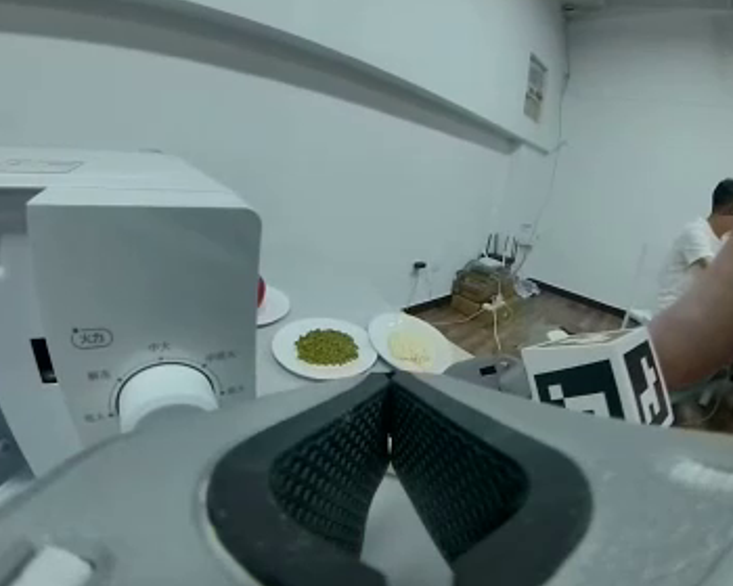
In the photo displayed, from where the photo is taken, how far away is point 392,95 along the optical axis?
1434 mm

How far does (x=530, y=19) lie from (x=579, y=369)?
2.96 m

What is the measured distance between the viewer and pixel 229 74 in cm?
95.7

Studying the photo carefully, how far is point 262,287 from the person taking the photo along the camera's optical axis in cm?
53.1

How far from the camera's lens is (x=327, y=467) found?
0.08 m

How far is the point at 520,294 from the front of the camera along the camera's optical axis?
281.9 cm

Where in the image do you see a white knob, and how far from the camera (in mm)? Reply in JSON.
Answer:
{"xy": [166, 392], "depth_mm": 111}

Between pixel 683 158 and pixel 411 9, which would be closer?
pixel 411 9

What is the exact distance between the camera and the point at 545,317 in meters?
2.52

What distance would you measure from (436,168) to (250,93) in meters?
1.24

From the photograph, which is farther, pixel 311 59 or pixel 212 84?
pixel 311 59

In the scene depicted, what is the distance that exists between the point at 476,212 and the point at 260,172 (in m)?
1.75

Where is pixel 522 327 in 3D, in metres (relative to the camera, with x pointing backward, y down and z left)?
(-2.328, 0.306, -1.200)

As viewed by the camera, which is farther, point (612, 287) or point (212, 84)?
point (612, 287)

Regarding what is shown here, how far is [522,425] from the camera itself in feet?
0.22

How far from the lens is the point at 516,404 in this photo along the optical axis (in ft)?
0.26

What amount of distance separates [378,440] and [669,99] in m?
3.63

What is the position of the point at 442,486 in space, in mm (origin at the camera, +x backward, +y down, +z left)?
(-79, 52, -19)
